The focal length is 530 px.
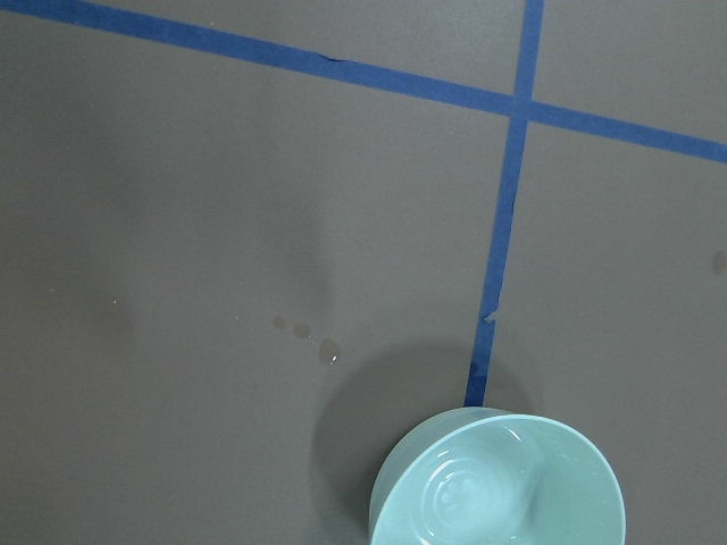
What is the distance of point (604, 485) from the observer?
240 millimetres

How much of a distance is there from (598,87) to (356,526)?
0.251 metres

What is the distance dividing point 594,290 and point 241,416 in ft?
0.623

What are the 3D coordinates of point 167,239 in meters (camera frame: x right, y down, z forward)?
(-0.086, -0.016, 0.232)

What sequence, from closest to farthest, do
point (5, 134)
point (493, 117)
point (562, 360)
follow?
point (5, 134) < point (493, 117) < point (562, 360)

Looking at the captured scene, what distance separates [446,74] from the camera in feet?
0.821

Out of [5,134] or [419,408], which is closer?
[5,134]

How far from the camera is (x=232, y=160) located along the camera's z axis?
0.770 ft

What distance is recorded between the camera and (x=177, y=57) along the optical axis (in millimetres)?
227

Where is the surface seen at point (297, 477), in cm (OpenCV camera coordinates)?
(-3.2, 9.7, 25.3)

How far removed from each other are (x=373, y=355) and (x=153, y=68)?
0.530 ft

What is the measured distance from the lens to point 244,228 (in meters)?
0.238

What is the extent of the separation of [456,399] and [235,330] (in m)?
0.114

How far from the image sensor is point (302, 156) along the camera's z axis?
0.789 ft

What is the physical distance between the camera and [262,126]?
0.774ft

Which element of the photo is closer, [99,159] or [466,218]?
[99,159]

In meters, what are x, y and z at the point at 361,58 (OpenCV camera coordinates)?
(-0.001, -0.099, 0.241)

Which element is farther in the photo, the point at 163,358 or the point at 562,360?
the point at 562,360

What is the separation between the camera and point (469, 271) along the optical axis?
0.262 meters

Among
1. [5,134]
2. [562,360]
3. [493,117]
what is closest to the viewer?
[5,134]

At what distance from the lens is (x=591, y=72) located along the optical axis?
0.869 ft

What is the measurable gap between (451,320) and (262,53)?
152 millimetres

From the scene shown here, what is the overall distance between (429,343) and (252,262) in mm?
94
